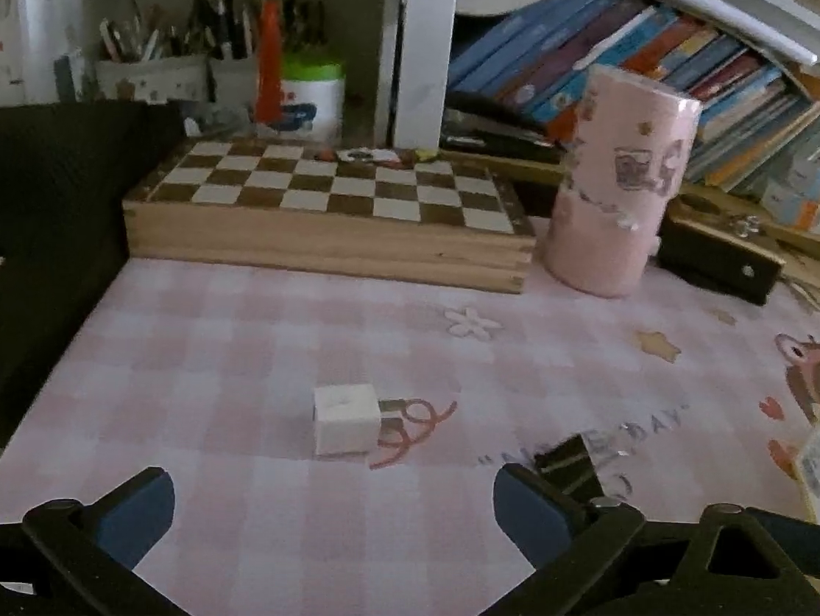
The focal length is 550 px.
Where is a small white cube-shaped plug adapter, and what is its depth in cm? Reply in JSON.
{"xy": [346, 429], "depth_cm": 24.4}
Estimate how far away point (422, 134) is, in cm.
45.6
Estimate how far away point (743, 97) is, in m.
0.45
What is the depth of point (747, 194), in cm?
52.1
